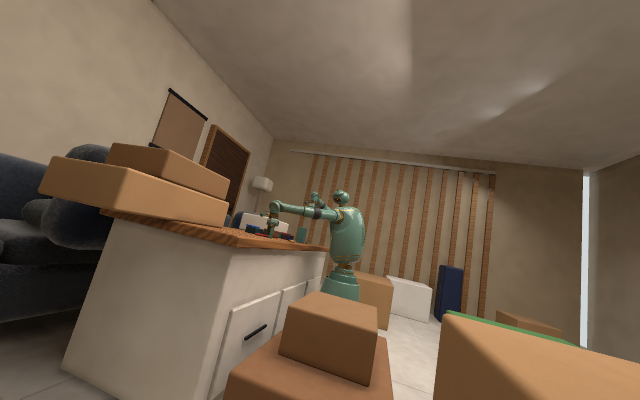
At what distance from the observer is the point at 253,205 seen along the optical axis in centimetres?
539.7

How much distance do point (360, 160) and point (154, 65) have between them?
148.41 inches

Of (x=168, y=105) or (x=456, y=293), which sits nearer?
(x=168, y=105)

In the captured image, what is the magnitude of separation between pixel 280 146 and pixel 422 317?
4482 millimetres

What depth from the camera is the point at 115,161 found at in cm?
104.2

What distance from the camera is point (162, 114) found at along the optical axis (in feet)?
9.71

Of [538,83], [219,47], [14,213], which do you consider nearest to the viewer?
[14,213]

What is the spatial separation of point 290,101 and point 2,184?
3.35 m

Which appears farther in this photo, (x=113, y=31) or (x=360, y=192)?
(x=360, y=192)

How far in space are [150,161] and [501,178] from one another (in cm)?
539.3

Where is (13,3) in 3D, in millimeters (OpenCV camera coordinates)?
(-2267, -1453, 1745)

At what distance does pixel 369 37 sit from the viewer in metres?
2.51

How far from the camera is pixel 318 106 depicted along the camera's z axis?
3.99 m

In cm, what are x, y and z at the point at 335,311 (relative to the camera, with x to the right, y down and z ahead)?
(7.7, 55.4, 117.3)

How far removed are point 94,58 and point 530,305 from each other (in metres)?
6.67

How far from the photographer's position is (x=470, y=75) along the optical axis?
2711 millimetres

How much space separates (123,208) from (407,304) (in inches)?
144.81

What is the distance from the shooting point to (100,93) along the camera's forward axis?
2.33 m

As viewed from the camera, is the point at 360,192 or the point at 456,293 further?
the point at 360,192

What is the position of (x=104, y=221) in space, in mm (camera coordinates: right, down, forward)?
(-1115, 111, 1221)

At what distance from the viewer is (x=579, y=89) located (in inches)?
101.78

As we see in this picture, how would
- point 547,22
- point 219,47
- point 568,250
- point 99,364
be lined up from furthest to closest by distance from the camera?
1. point 568,250
2. point 219,47
3. point 547,22
4. point 99,364

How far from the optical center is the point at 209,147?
3692 millimetres
